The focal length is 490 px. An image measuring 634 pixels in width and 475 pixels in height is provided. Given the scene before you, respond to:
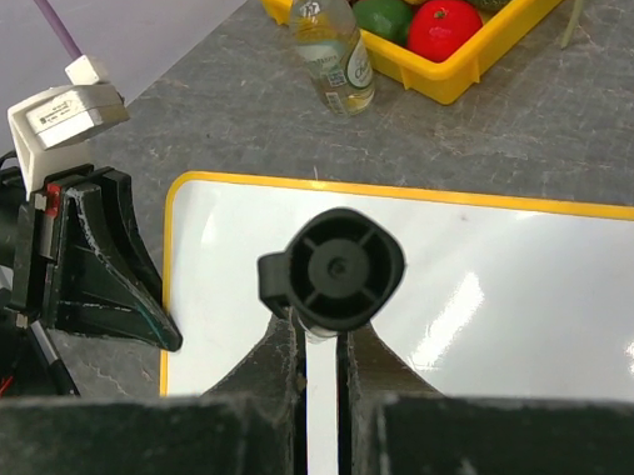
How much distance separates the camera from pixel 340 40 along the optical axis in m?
0.473

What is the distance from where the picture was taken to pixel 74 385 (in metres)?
0.495

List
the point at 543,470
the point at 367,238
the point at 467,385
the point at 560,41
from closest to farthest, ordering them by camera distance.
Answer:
the point at 543,470 < the point at 367,238 < the point at 467,385 < the point at 560,41

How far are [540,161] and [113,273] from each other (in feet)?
1.207

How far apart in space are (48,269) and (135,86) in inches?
21.52

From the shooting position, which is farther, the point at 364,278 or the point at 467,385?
the point at 467,385

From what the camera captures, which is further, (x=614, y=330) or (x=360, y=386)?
(x=614, y=330)

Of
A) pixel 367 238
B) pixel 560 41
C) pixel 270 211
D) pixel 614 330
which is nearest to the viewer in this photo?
pixel 367 238

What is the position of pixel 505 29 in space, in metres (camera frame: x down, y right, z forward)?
(-0.208, 0.188, 0.483)

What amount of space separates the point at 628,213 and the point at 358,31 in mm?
360

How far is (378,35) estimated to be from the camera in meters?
0.532

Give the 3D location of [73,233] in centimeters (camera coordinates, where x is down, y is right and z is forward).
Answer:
(-0.3, -14.9, 30.2)

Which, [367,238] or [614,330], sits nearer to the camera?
[367,238]

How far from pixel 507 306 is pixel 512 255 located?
0.079 feet

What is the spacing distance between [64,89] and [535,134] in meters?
0.392

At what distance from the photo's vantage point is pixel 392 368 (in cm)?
9.1

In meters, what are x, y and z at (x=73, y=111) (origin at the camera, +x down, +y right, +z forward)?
(-0.070, -0.137, 0.277)

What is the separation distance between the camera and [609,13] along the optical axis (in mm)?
499

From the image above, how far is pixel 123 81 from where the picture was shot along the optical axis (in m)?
0.781

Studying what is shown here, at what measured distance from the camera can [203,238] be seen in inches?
12.77

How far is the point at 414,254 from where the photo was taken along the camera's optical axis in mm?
243

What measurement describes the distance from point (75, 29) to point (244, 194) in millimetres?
561

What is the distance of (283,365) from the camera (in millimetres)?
93
